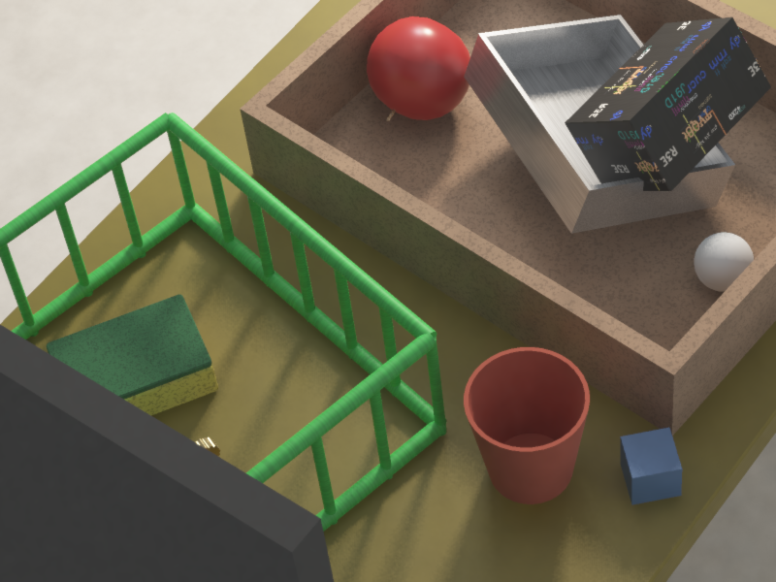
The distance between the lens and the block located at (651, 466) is 5 ft.
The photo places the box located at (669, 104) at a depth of 5 ft.
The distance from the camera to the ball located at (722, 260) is 5 ft.
